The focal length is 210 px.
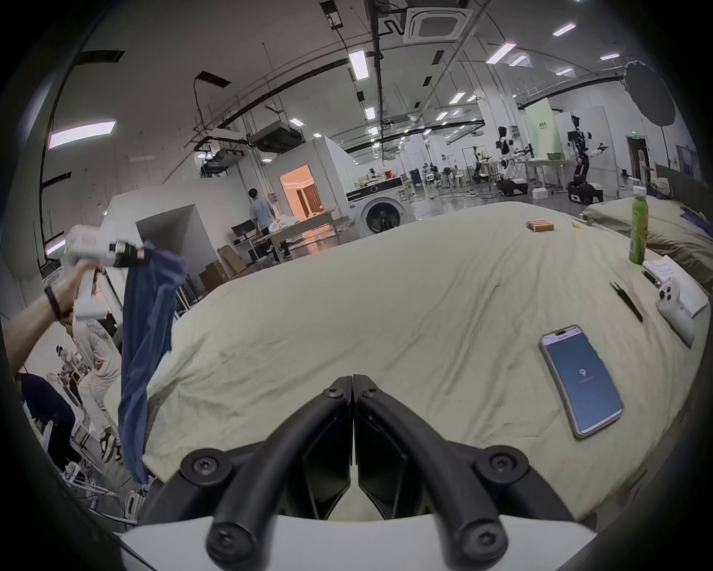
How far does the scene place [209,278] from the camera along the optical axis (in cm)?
503.6

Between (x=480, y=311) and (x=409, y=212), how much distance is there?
1926mm

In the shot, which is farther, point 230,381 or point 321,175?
point 321,175

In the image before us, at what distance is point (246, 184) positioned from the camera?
5982mm

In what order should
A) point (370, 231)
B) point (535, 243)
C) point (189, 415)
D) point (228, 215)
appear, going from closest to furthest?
point (189, 415)
point (535, 243)
point (370, 231)
point (228, 215)

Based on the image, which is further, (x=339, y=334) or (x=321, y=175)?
(x=321, y=175)

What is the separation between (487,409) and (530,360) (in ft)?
0.299

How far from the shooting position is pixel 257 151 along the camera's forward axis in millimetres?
5891

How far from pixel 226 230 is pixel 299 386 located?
259.85 inches

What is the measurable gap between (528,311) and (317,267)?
0.776 m

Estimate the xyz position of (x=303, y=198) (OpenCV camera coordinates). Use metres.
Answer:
(-1.906, -3.136, 7.006)

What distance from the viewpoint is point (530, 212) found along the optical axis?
0.661 meters

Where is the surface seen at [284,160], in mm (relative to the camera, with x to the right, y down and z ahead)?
(-2503, -4364, 6226)

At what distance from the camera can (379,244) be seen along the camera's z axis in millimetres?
893

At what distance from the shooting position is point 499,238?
1.774 ft

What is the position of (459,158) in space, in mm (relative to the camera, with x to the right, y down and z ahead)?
(3991, -4940, 6582)

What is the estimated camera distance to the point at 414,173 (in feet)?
23.355

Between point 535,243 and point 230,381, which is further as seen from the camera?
point 535,243

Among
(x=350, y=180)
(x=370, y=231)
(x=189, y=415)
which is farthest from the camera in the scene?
(x=350, y=180)

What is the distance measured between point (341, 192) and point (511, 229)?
22.222 feet

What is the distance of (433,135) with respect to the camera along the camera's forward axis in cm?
656.1

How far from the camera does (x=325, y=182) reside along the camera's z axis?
21.291 ft

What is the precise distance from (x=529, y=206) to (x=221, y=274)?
6.213 m
